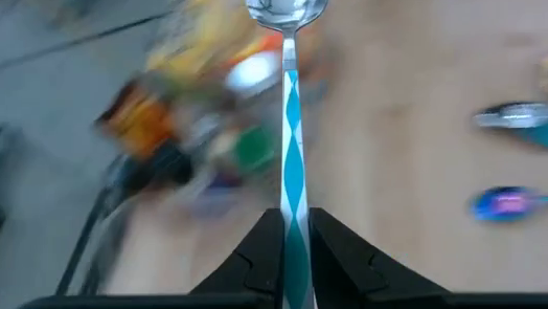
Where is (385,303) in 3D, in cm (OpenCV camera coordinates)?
(1.7, 2.3, 5.2)

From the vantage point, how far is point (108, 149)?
6.318 ft

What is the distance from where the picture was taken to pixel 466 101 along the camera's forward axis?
0.360 metres

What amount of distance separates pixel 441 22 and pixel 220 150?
321 millimetres

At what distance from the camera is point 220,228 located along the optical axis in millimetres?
378

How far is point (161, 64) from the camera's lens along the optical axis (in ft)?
1.368

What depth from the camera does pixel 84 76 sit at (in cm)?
256.2

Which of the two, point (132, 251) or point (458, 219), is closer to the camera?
point (458, 219)

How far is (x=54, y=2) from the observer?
145.57 inches

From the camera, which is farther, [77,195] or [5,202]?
[5,202]

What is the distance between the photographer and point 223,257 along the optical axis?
0.358 m

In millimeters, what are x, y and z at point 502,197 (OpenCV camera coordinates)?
(193, 36, 292)

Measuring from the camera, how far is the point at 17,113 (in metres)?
2.630

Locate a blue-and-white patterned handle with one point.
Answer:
(287, 105)

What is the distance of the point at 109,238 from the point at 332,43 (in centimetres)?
39.5

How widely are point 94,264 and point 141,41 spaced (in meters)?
2.495

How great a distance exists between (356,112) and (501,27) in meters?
0.190

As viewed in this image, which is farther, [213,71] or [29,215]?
[29,215]
